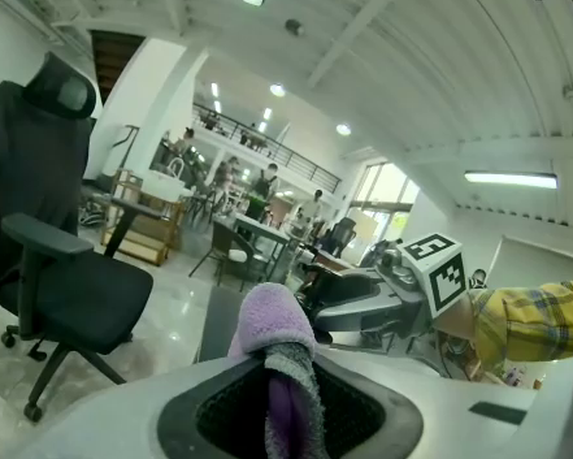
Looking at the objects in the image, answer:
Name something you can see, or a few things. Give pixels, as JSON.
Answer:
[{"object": "purple terry cloth", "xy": [277, 334]}]

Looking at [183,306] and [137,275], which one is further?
[183,306]

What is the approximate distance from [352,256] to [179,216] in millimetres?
4321

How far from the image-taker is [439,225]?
3894 mm

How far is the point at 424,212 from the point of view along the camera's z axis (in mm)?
4377

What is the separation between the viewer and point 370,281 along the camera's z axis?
249mm

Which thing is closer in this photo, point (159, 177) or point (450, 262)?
point (450, 262)

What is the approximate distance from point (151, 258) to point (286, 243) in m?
1.54

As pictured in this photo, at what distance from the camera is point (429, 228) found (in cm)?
411.2

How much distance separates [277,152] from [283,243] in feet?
11.92

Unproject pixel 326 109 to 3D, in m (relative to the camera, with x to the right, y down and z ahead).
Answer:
(0.573, -1.717, 2.626)

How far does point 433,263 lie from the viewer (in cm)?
18.4

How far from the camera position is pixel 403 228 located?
15.693 feet

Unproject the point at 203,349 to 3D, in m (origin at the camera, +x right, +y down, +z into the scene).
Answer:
(-0.094, 0.133, 0.186)

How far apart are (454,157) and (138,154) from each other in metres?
3.99

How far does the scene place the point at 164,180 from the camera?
5.433 feet

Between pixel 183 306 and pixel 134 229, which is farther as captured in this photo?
pixel 134 229

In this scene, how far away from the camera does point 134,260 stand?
5.300 feet
